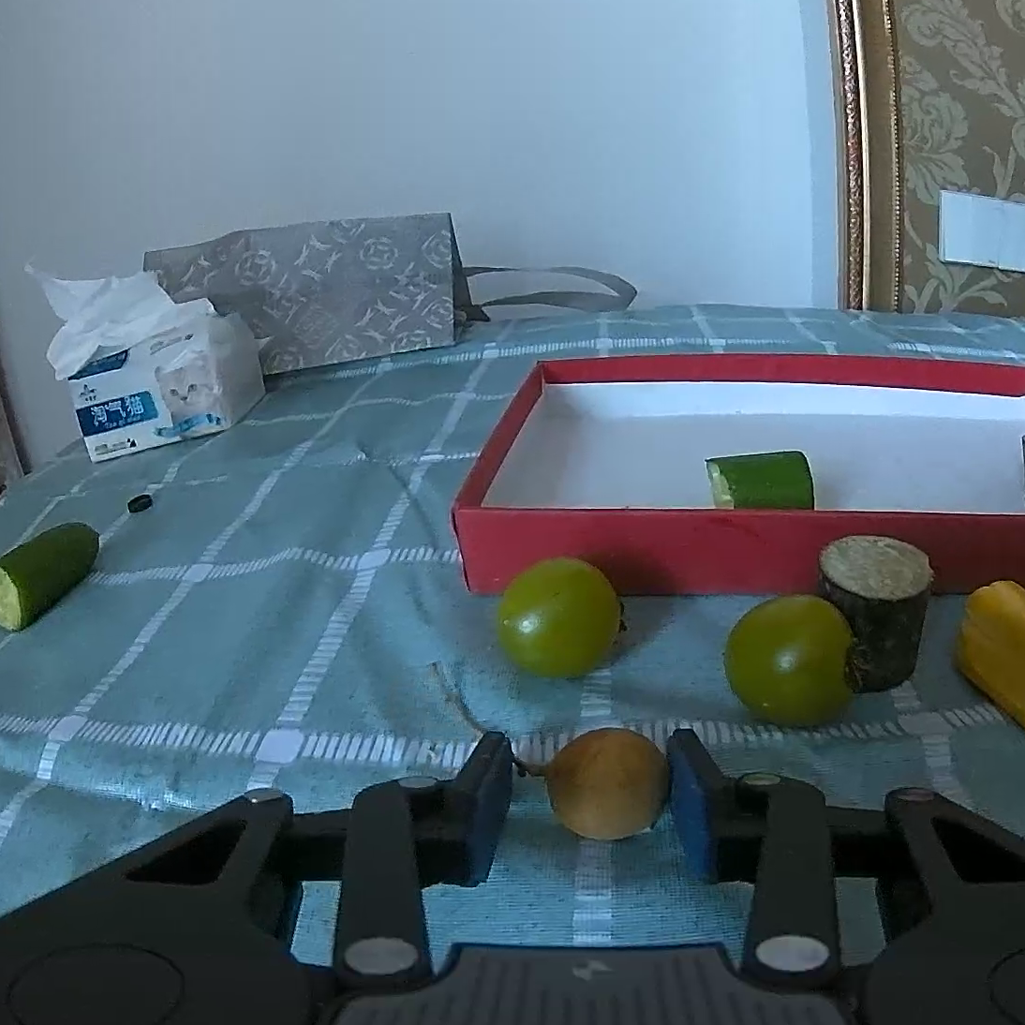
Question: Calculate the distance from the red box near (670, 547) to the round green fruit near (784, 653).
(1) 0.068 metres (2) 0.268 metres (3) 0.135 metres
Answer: 1

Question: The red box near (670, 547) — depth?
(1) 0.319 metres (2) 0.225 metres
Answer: 2

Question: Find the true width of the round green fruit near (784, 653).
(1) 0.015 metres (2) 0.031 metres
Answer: 2

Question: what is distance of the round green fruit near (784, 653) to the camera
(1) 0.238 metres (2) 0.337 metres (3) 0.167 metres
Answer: 3

